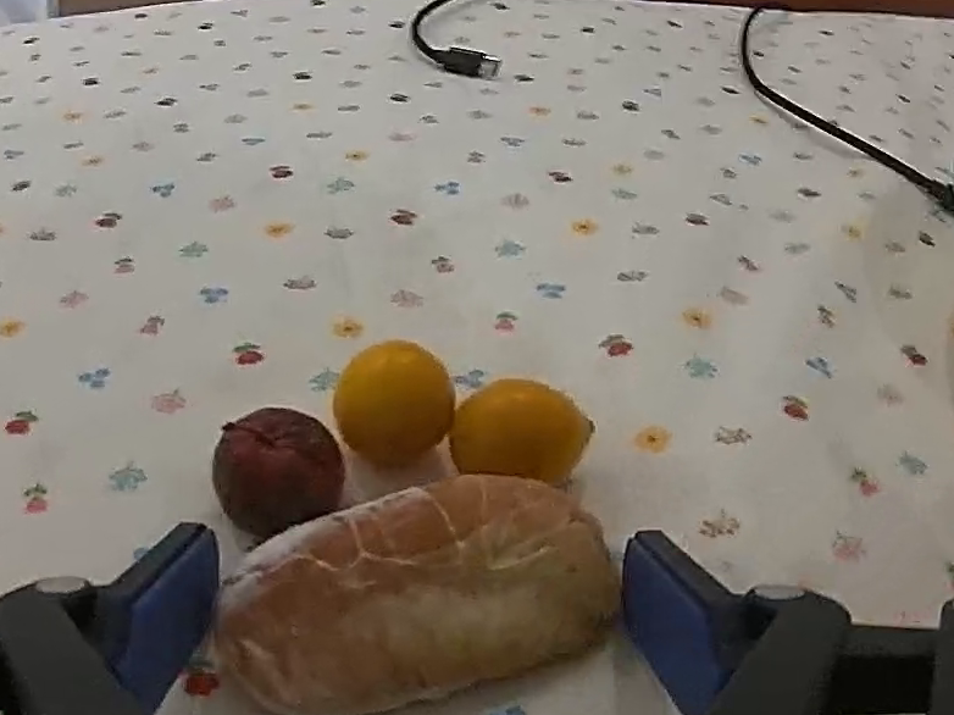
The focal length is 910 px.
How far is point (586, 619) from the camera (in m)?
0.142
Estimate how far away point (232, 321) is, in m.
0.224
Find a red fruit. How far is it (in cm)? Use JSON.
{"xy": [277, 463], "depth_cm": 16.2}
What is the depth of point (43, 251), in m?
0.245
